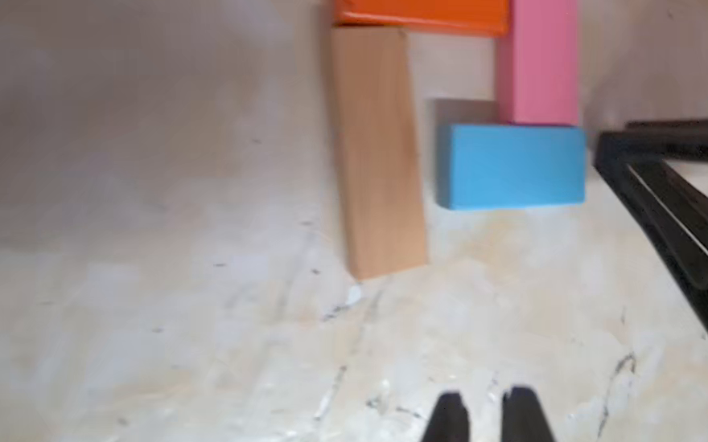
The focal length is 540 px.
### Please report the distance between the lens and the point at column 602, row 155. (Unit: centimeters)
19.3 centimeters

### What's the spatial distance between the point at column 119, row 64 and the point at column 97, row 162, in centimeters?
2.6 centimeters

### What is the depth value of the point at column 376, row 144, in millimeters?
176 millimeters

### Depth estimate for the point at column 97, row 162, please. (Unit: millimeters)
170 millimeters

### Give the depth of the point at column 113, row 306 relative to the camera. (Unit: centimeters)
17.7 centimeters

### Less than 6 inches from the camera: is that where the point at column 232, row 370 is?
no

